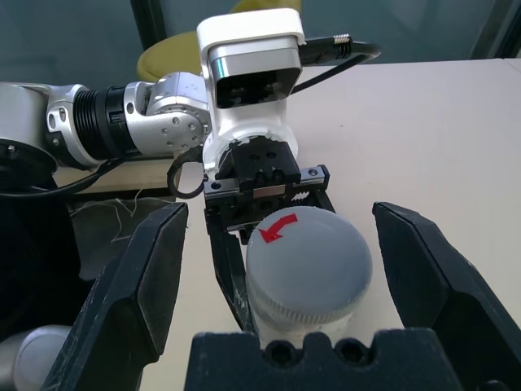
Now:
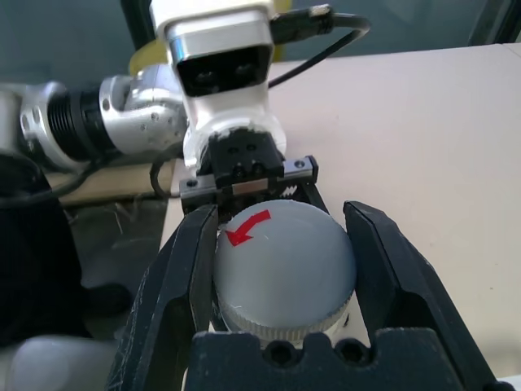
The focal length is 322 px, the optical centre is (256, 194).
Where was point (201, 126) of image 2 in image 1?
[223, 133]
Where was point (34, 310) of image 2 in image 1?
[36, 301]
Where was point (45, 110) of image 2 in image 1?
[71, 110]
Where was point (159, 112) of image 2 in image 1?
[180, 117]
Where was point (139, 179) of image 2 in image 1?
[142, 176]
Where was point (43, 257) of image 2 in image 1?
[45, 249]
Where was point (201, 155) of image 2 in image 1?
[221, 159]
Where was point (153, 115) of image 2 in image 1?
[174, 120]
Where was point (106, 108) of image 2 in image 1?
[130, 111]
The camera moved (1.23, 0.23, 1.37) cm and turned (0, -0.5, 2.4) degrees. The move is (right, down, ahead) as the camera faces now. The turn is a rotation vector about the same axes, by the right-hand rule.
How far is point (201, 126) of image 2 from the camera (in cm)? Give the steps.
Same point in image 1: (223, 133)
Lens distortion: small
Corrected for the turn = (223, 133) rotated by (0, 0.5, -2.4) degrees = (223, 134)
Disparity in x = 223 - 201 = 22 px
Pixels from centre = 223 - 256 = -33 px
Depth = (focal length × move right - pixels from centre × move ahead) / disparity = (322 × 1.23 - (-33) × 1.37) / 22 = (396.06 - (-45.21)) / 22 = 441.27 / 22 = 20.1 cm
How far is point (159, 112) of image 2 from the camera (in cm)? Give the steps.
Same point in image 1: (180, 117)
Lens distortion: small
Corrected for the turn = (180, 117) rotated by (0, 0.5, -2.4) degrees = (180, 120)
Disparity in x = 180 - 159 = 21 px
Pixels from centre = 180 - 256 = -76 px
Depth = (focal length × move right - pixels from centre × move ahead) / disparity = (322 × 1.23 - (-76) × 1.37) / 21 = (396.06 - (-104.12)) / 21 = 500.18 / 21 = 23.8 cm
